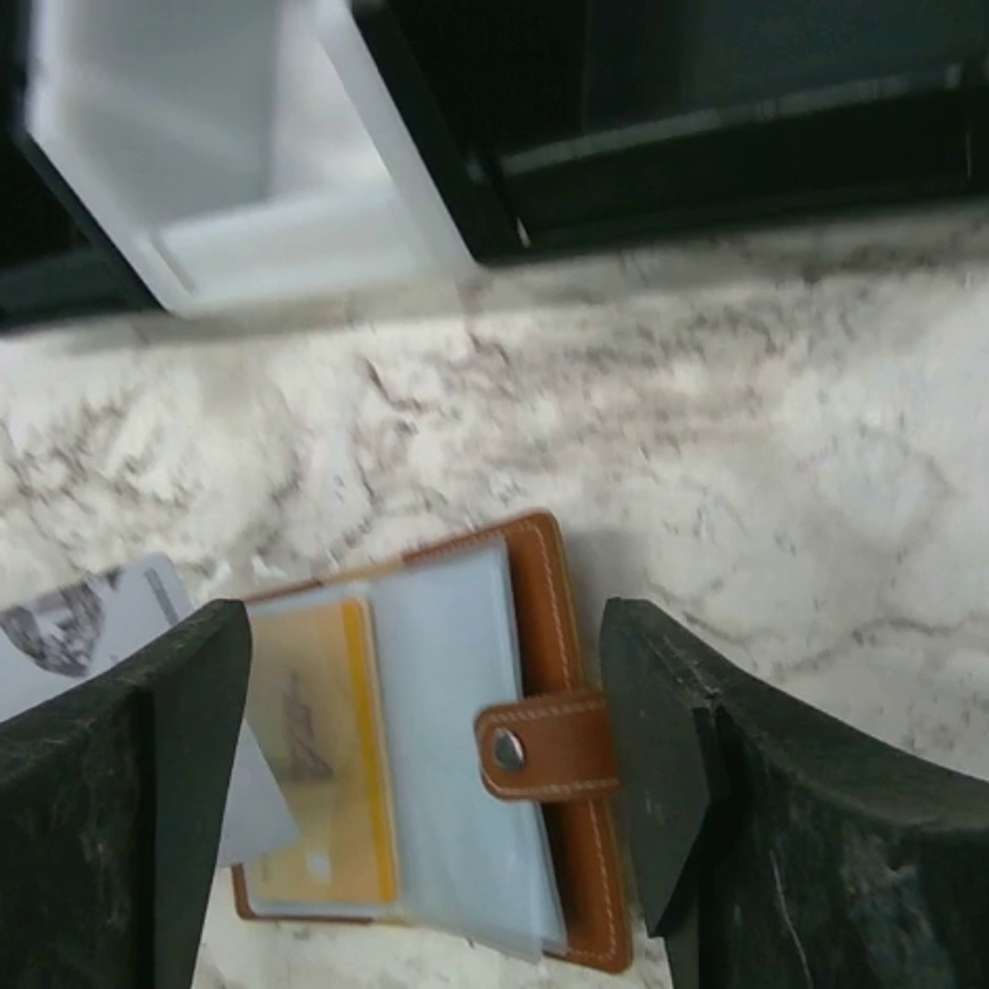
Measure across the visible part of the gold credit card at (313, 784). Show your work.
Physical size ≈ 8.6 cm
Opposite edges: (300, 607), (323, 903)
Apparent size = √((323 − 300)² + (903 − 607)²) = 297 px
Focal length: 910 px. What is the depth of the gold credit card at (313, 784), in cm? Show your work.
Depth = focal length × physical size / apparent size = 910 × 8.6 / 297 = 26.4 cm
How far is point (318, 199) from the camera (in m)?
0.229
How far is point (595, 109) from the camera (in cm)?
23.0
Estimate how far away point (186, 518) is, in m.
0.329
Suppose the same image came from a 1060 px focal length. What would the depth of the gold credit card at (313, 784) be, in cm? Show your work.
Depth = focal length × physical size / apparent size = 1060 × 8.6 / 297 = 30.7 cm
